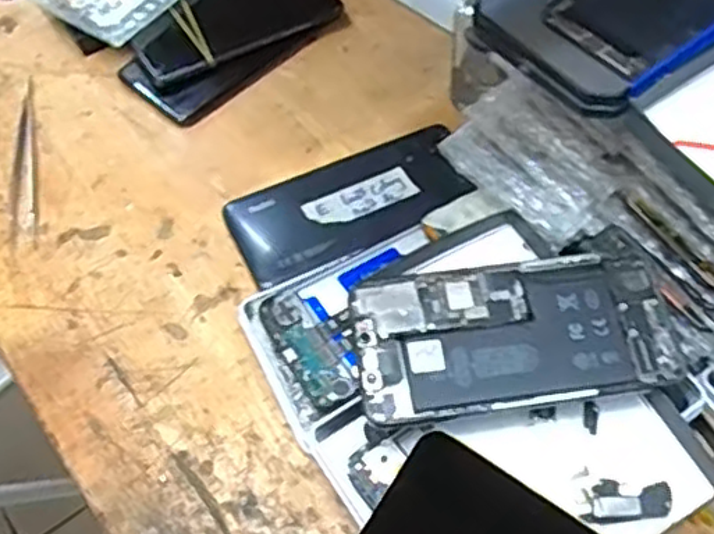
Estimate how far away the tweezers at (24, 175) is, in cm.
53.2
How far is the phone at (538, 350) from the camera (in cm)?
39.5
